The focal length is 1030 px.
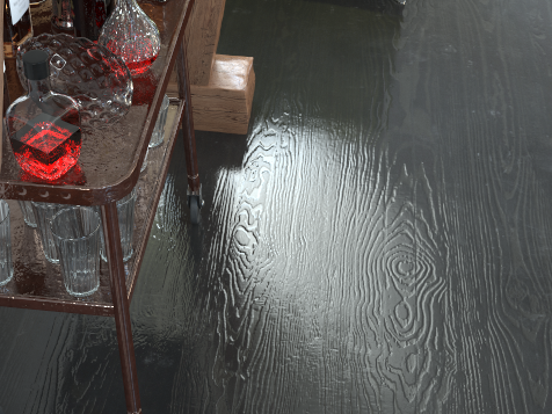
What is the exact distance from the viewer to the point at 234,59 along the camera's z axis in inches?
114

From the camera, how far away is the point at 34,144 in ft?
5.15

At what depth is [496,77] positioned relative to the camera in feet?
10.3

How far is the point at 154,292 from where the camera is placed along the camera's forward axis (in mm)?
2422

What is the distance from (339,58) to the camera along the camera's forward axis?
319 cm

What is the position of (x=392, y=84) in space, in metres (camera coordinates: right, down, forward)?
(0.35, -0.37, 3.09)

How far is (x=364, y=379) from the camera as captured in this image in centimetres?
225

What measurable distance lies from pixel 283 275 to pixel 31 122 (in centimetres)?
105

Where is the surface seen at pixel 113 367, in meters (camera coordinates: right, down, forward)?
(-0.35, 0.34, 2.26)

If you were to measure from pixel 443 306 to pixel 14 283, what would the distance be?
1.02m

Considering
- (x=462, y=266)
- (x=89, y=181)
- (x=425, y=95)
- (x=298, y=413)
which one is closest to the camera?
(x=89, y=181)

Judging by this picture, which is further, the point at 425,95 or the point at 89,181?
the point at 425,95

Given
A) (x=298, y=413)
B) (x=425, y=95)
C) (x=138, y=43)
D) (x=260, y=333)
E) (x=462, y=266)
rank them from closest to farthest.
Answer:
(x=138, y=43), (x=298, y=413), (x=260, y=333), (x=462, y=266), (x=425, y=95)

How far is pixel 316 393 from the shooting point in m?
2.22

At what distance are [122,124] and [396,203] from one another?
111 cm

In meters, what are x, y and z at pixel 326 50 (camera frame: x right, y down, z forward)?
(0.16, -0.49, 3.23)

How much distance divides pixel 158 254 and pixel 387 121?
0.83 meters

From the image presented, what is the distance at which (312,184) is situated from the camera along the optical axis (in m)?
2.73

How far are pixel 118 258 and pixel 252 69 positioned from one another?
50.6 inches

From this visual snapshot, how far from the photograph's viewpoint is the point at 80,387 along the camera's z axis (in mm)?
2210

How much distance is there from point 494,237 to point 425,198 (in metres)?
0.21

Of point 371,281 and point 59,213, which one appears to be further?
point 371,281

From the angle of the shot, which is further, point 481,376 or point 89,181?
point 481,376
